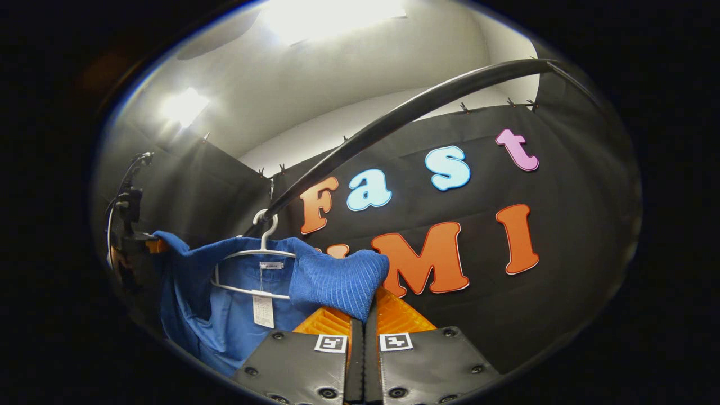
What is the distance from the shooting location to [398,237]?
2.315 feet

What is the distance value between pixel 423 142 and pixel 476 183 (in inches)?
15.84

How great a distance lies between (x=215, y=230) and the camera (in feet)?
2.520

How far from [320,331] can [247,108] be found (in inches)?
105.06

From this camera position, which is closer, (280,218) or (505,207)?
(505,207)

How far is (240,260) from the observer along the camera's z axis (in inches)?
11.21

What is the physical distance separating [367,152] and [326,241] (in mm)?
631

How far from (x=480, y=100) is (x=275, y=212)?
5.997 ft

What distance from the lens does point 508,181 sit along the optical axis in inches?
22.65

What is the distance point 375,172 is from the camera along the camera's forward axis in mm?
937

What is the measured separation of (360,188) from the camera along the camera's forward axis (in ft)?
3.046

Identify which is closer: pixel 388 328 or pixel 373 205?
pixel 388 328

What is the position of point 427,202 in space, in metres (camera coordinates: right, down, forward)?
(0.275, -0.018, 0.719)

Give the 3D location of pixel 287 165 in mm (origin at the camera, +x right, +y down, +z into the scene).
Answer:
(-638, -397, 1410)

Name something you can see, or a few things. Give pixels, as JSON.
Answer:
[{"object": "white tag", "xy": [262, 309]}]

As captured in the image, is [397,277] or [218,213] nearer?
[397,277]

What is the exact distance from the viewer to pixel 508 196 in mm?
552

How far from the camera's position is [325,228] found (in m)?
0.910
